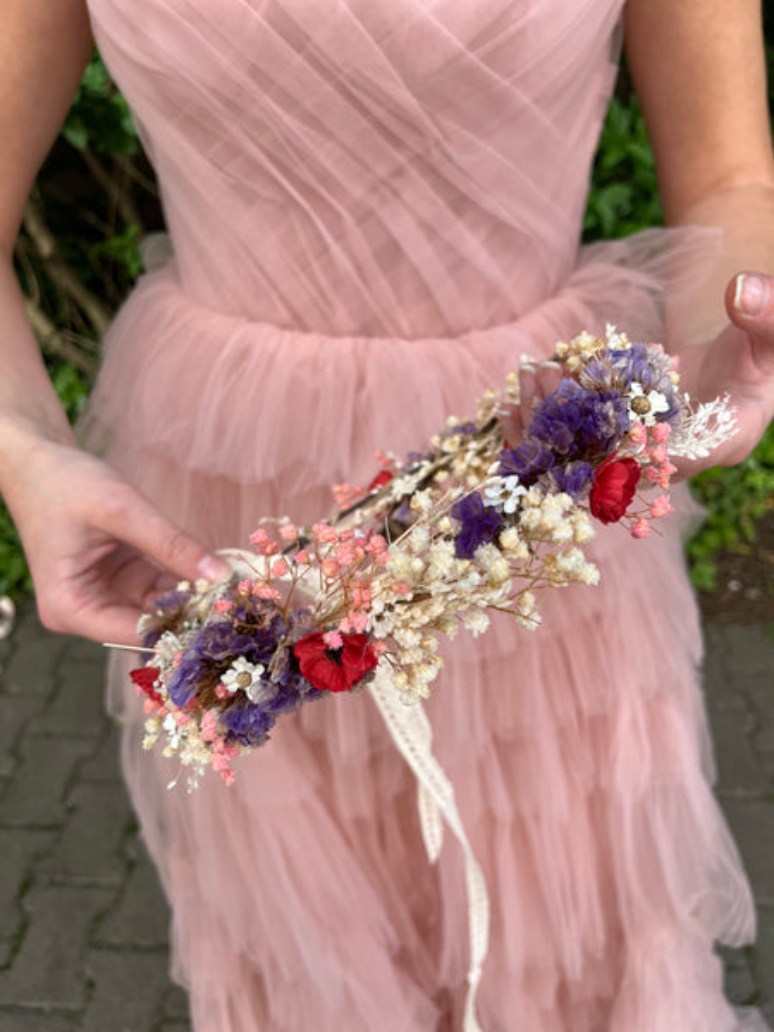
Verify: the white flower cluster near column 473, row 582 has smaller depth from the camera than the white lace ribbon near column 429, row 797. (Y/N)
Y
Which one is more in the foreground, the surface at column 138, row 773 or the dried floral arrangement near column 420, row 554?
the dried floral arrangement near column 420, row 554
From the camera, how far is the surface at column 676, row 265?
60.2 centimeters
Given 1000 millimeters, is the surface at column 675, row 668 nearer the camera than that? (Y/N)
Y
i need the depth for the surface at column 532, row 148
57.1 centimeters
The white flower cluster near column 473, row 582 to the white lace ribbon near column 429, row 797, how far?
18.6 centimeters
